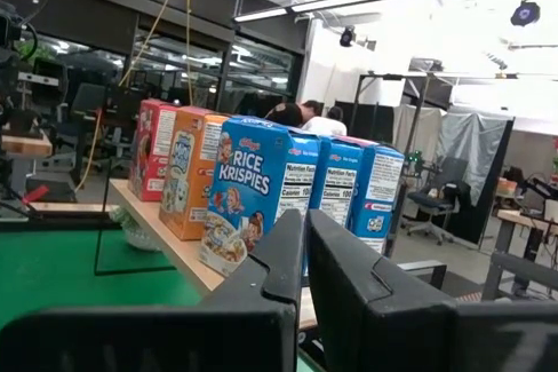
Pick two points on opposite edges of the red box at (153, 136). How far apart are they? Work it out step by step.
Real size ~ 12.2 cm
Edge pixels: (143, 200), (159, 101)
Size in the image = sqrt((159 - 143)**2 + (200 - 101)**2) = 100 px
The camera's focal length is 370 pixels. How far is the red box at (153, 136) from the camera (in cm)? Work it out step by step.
Distance from the camera = focal length * real size / size in the image = 370 * 12.2 / 100 = 45.1 cm
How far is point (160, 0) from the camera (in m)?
3.776
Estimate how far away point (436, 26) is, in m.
4.205
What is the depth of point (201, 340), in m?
0.034
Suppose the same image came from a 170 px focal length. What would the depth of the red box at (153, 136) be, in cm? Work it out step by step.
Distance from the camera = focal length * real size / size in the image = 170 * 12.2 / 100 = 20.7 cm
